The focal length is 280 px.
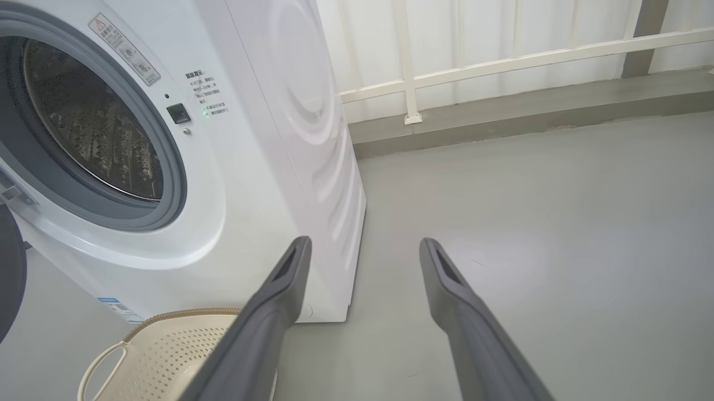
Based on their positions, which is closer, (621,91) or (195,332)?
(195,332)

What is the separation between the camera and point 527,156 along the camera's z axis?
0.81 meters

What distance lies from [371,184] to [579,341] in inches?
25.24

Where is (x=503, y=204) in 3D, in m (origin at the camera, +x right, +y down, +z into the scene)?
(0.371, 0.012, 0.679)

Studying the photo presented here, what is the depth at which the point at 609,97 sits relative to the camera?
0.86m

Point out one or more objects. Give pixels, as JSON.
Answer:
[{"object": "washing machine door", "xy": [7, 273]}]

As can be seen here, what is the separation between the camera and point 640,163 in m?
0.67

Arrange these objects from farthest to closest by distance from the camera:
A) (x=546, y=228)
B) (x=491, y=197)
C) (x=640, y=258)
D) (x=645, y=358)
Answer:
1. (x=491, y=197)
2. (x=546, y=228)
3. (x=640, y=258)
4. (x=645, y=358)

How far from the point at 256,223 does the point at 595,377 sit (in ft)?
1.71

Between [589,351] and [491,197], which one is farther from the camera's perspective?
[491,197]

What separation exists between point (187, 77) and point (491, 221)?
64.5 centimetres

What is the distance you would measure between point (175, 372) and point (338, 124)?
610 mm

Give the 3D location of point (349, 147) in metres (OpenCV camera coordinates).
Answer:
(-0.014, -0.131, 0.679)

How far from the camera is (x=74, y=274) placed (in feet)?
1.74

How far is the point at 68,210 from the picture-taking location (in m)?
0.44

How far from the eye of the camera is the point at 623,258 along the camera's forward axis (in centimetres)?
48.4

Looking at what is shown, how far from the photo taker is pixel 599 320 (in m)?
0.42

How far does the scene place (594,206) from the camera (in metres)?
0.60
